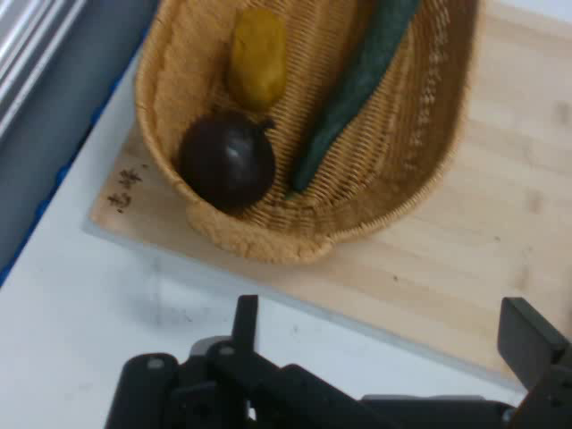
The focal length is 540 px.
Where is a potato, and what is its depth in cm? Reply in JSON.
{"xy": [257, 56], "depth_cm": 45.6}
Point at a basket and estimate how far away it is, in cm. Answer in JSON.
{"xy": [223, 237], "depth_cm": 37.6}
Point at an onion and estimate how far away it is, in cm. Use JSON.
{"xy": [227, 161], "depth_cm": 41.5}
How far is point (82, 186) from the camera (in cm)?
49.3
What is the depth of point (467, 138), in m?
0.51
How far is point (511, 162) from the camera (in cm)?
50.1
